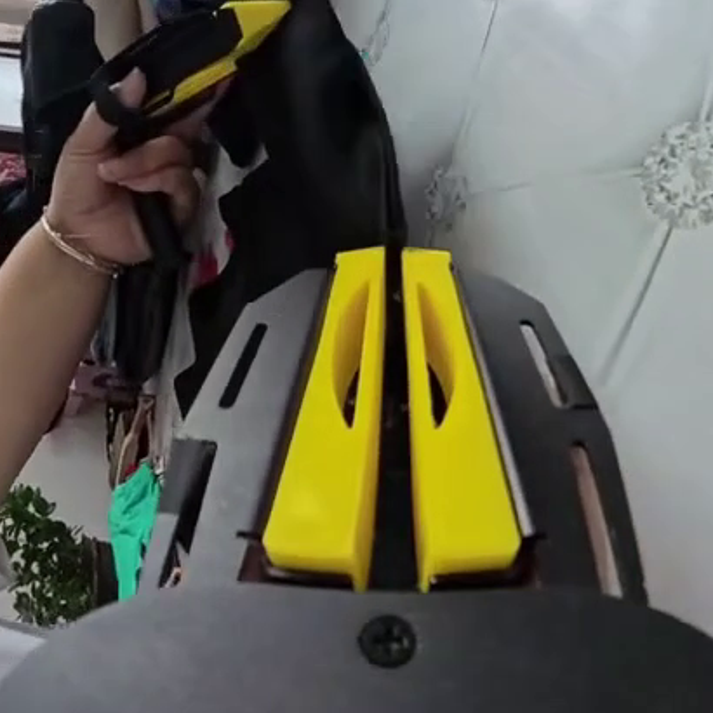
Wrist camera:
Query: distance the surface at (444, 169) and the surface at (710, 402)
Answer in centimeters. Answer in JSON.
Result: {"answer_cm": 18.0}
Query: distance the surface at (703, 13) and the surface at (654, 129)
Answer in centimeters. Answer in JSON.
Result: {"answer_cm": 5.1}
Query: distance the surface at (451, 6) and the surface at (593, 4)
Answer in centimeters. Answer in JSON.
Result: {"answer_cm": 11.0}
